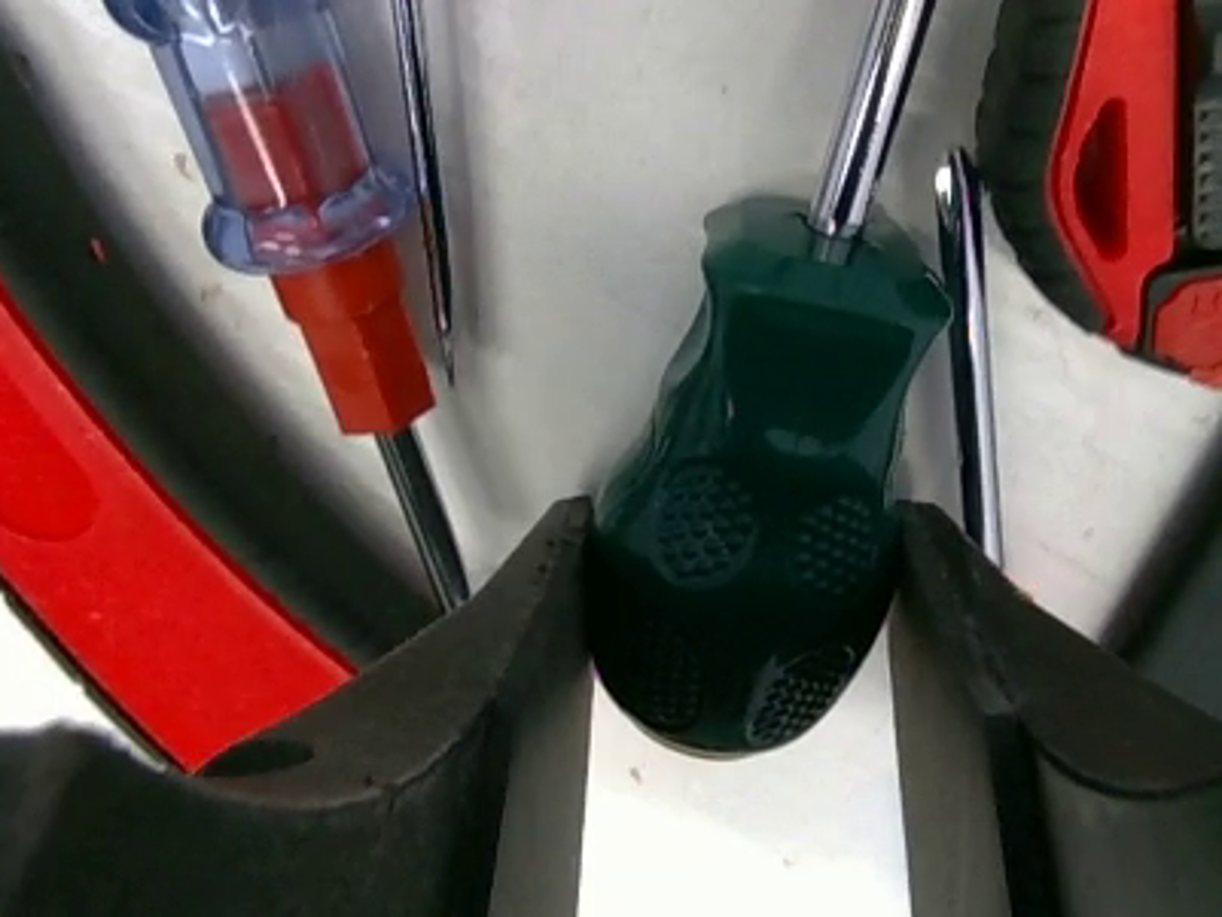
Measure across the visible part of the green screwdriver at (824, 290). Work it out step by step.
Real span ≈ 2.6 cm
Endpoints: (702, 265), (949, 317)
Apparent span = √((949 − 702)² + (317 − 265)²) = 252 px
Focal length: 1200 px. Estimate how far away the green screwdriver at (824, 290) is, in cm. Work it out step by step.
Distance = focal length × real span ÷ apparent span = 1200 × 2.6 ÷ 252 = 12.4 cm
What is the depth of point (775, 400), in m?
0.119
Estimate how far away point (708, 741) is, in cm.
13.2
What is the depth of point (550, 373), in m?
0.144
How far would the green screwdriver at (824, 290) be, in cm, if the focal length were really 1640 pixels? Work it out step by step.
Distance = focal length × real span ÷ apparent span = 1640 × 2.6 ÷ 252 = 16.9 cm
